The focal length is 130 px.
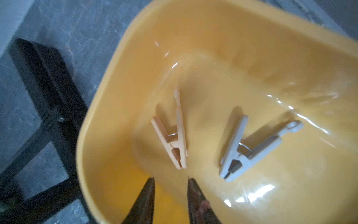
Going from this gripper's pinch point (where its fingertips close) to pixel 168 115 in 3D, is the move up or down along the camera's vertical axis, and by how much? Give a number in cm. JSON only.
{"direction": "up", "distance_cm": 4.7}

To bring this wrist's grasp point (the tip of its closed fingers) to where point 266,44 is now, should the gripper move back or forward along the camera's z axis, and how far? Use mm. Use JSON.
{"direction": "back", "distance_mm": 17}

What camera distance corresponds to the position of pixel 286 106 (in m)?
0.110

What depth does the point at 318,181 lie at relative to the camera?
0.354 feet

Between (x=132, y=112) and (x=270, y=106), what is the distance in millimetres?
136

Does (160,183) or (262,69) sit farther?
(160,183)

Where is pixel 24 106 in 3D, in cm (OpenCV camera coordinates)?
(-26.4, -0.8, 22.2)

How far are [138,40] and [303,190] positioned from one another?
0.184 meters

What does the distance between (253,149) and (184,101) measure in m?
0.079

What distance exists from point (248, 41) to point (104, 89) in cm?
11.0

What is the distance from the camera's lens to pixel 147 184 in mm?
76

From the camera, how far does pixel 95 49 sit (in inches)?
6.96

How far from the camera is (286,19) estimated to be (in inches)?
2.48

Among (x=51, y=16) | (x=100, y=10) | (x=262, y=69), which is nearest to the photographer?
(x=262, y=69)

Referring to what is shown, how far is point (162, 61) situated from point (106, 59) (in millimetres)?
92

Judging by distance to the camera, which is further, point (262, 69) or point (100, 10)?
point (100, 10)

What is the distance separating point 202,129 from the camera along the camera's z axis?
13.4 centimetres

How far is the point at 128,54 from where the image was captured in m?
0.097

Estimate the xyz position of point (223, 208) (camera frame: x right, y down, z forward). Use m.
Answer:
(0.053, 0.093, 0.130)

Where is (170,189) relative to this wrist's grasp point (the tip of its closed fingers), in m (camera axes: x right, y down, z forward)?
(-0.003, 0.032, 0.049)

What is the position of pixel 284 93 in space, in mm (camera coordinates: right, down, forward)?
(96, -15, 106)

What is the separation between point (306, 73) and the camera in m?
0.079

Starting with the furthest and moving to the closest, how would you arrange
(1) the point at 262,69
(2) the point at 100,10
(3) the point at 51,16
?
(3) the point at 51,16 → (2) the point at 100,10 → (1) the point at 262,69

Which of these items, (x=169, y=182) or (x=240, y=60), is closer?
(x=240, y=60)

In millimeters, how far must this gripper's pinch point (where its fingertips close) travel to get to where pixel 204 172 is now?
53

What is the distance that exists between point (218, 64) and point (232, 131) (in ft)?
0.208

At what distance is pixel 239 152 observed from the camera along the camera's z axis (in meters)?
0.116
